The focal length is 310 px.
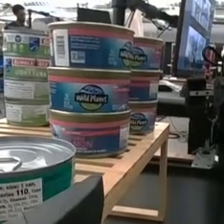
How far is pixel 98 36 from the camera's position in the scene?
299mm

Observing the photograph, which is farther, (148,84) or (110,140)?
(148,84)

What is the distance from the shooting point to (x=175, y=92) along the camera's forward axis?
4.362ft

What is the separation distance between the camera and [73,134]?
1.002ft

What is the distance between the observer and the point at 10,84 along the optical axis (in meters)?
0.454

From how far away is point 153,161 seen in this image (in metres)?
0.794

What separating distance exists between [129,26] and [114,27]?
1031 mm

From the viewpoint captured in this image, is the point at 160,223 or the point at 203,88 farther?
the point at 203,88

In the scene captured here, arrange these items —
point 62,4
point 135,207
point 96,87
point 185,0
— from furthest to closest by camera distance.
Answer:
point 62,4 > point 185,0 > point 135,207 > point 96,87

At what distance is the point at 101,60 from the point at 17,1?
6.122 meters

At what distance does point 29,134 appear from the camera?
407mm

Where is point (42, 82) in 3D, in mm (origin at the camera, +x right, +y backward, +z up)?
(-92, -452, 39)

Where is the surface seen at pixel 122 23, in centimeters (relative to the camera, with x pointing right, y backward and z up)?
(4.8, -123.7, 34.1)

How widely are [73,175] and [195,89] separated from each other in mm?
429

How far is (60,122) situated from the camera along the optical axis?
1.017 ft

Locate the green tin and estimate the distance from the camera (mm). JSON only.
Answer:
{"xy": [1, 178], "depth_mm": 176}

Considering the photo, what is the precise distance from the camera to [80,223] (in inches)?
3.31

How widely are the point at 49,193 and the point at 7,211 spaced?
0.024m
